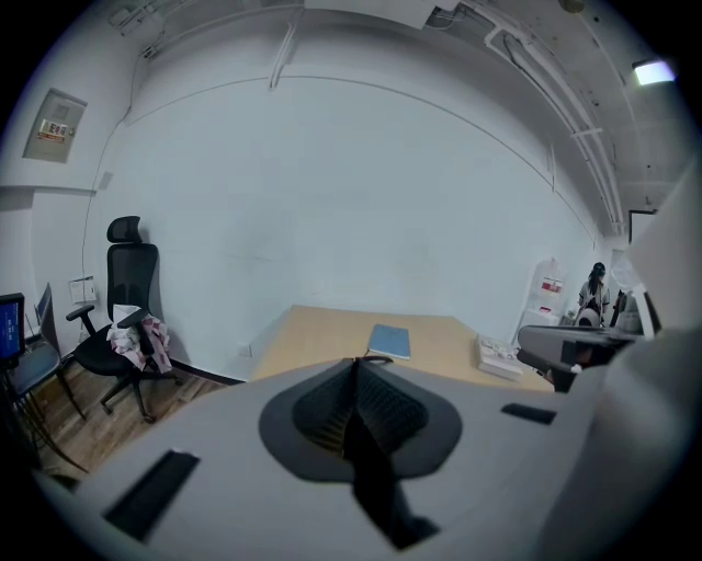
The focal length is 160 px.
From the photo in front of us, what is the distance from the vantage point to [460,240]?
906 mm

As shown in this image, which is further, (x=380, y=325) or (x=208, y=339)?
(x=208, y=339)

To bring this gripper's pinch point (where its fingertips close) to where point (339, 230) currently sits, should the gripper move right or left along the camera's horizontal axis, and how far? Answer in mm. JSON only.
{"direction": "left", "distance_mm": 71}

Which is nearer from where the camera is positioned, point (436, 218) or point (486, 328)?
point (436, 218)

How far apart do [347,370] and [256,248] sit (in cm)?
88.3

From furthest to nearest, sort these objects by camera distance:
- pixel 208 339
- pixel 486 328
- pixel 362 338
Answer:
pixel 486 328 > pixel 208 339 > pixel 362 338

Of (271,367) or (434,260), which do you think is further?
(434,260)

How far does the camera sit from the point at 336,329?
0.667 meters

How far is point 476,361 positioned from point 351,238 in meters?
0.782

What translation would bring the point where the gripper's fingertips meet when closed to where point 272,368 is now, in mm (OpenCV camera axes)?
(-222, 192, 280)

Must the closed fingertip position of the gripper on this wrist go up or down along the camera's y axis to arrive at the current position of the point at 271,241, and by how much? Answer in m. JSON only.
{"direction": "up", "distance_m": 0.244}

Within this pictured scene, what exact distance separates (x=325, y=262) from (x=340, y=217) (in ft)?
0.800

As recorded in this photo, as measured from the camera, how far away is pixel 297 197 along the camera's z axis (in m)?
0.762

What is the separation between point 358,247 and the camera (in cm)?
84.9

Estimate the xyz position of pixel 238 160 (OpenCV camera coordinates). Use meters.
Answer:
(-0.608, -0.635, 0.671)

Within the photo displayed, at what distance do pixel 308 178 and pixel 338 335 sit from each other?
76.0 centimetres

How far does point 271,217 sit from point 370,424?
90.0cm

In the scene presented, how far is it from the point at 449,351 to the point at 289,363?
0.596 metres

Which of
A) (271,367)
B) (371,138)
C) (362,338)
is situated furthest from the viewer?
(371,138)

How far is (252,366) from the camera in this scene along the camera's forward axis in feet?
3.041

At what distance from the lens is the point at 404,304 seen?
94.5cm

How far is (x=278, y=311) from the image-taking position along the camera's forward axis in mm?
870

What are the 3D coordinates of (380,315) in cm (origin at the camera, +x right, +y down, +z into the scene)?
(15.3, 20.0, 88.0)

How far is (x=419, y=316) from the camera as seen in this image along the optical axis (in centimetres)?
94.0

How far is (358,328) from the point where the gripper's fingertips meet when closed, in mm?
617

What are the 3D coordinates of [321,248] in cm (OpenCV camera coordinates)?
(-15.3, -15.6, 83.0)

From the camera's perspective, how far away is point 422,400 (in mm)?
56
